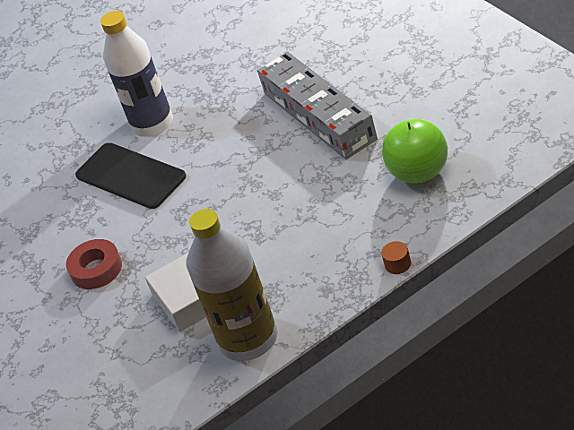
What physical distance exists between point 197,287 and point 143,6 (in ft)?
2.300

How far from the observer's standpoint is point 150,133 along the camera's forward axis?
198.6 cm

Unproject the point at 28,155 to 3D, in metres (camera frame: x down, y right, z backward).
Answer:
(-0.079, -0.341, -2.019)

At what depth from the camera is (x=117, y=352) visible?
5.691 feet

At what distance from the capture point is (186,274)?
1.751m

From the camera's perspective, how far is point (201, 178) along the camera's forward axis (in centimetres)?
191.0

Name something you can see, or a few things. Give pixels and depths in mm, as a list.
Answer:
- phone [131, 175]: 1932 mm
- box [317, 105]: 1893 mm

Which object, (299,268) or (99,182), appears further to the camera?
(99,182)

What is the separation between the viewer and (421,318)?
2.905 meters

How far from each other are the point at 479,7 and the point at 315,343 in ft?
1.916

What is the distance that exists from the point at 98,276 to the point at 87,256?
48mm

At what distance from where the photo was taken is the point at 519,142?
5.994 feet

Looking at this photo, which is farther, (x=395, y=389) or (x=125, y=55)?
(x=125, y=55)

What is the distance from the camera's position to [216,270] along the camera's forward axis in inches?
62.56

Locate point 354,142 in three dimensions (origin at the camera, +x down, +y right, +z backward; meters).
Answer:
(-0.088, 0.082, -1.866)

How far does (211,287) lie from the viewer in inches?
63.00

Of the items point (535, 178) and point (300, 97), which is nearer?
point (535, 178)

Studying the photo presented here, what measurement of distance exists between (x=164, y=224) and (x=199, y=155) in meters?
0.121
